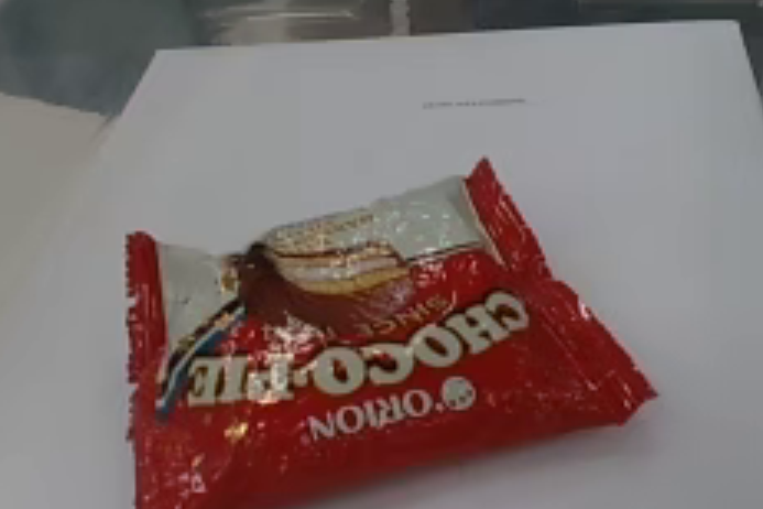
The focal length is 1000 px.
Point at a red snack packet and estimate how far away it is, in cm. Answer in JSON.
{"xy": [394, 335], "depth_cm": 23.1}
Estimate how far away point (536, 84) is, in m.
0.346
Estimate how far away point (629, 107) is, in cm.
32.8
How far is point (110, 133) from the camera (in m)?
0.358
